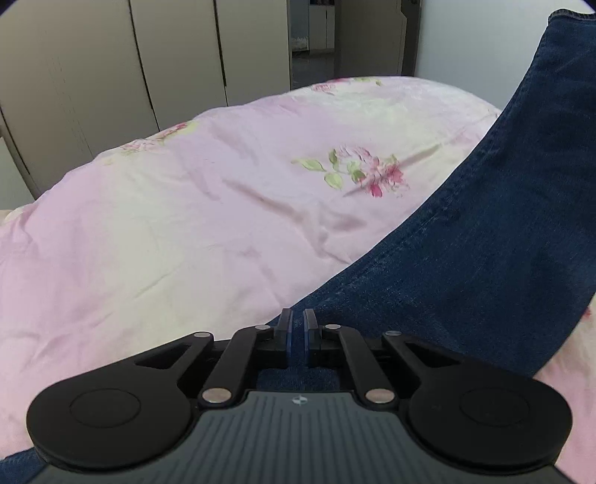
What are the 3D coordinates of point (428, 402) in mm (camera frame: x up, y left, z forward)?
(-37, -31, 54)

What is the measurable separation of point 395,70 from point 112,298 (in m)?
2.34

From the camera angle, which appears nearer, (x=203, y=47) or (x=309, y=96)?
(x=309, y=96)

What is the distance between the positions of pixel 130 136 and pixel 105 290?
1.39 m

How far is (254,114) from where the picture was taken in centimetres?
40.8

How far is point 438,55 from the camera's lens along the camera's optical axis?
148.7 cm

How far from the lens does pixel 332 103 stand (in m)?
0.45

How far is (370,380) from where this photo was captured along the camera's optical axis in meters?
0.07

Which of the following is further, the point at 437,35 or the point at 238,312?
the point at 437,35

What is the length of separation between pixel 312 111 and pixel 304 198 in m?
0.21

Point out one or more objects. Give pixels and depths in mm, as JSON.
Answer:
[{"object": "pink floral bedspread", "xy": [186, 223], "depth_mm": 280}]

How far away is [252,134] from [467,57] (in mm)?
1905

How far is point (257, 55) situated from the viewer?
1273mm

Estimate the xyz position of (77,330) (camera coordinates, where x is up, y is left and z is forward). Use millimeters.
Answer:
(-78, 212, 194)

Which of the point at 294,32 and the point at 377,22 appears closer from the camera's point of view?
the point at 377,22

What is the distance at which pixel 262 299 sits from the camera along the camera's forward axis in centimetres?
22.3

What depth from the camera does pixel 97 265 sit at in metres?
0.24

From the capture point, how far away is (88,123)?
3.345 ft
